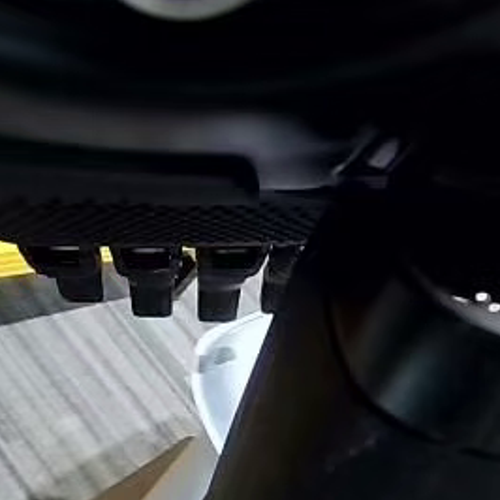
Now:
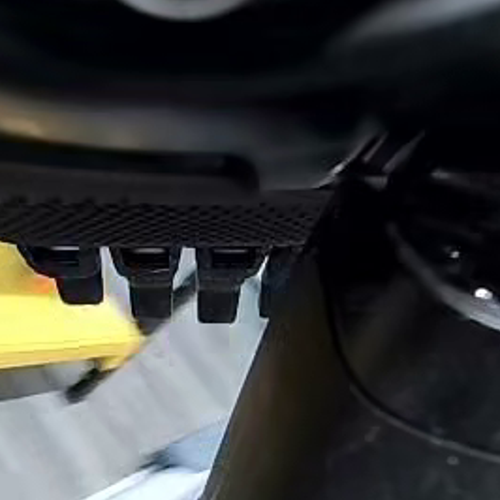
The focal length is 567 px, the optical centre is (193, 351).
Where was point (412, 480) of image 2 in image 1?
on the gripper
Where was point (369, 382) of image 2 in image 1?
on the gripper
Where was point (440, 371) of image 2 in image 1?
on the gripper
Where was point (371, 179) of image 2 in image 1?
on the gripper
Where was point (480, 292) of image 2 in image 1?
on the gripper
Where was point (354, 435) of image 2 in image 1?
on the gripper
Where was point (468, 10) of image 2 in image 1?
on the gripper
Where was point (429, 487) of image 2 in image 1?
on the gripper
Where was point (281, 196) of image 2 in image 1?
on the gripper
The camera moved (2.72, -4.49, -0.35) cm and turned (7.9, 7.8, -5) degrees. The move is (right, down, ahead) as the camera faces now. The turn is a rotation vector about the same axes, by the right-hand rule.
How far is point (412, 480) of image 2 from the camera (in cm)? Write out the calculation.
Same point in image 1: it moves with the camera, so can't triangulate
Depth ≈ 6.6 cm
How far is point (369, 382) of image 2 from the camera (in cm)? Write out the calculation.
Same point in image 1: it moves with the camera, so can't triangulate
Depth ≈ 6.3 cm
